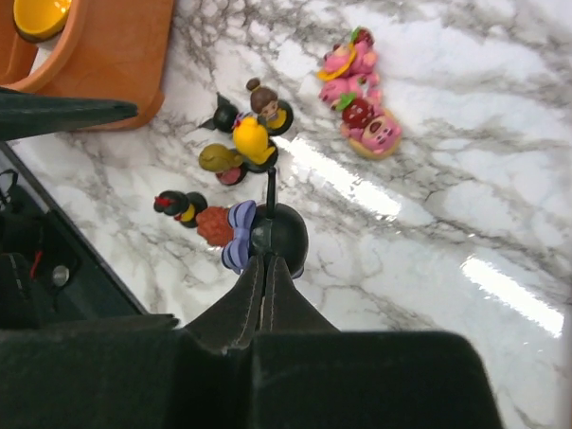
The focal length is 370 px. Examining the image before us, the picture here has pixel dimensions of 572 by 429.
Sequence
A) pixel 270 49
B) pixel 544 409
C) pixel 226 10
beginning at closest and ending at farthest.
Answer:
1. pixel 544 409
2. pixel 270 49
3. pixel 226 10

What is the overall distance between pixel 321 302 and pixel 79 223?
1.224 feet

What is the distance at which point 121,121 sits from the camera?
1.589 feet

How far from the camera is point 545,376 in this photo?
1.053 feet

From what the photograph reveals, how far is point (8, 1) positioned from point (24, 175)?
25.3 cm

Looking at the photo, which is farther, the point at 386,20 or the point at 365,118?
the point at 386,20

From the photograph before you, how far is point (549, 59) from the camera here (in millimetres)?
357

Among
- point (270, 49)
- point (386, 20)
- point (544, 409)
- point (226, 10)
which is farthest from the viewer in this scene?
point (226, 10)

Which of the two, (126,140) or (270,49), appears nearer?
(270,49)

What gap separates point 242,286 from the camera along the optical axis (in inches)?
4.33

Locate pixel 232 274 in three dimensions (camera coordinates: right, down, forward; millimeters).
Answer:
(-63, 70, 438)

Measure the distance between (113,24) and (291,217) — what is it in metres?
0.368

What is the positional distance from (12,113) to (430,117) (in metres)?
0.365

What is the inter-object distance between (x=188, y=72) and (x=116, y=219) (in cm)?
22.5

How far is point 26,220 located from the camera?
0.528 metres

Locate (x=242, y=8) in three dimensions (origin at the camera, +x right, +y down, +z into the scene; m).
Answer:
(-0.057, -0.272, 0.489)

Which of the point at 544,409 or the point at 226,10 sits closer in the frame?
the point at 544,409

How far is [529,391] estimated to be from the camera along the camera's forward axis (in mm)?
323

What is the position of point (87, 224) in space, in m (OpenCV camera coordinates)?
(-0.284, 0.015, 0.527)

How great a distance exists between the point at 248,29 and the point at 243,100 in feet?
0.322

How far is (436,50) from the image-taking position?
15.56 inches

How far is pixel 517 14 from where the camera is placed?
0.373 m

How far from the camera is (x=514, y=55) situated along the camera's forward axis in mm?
368
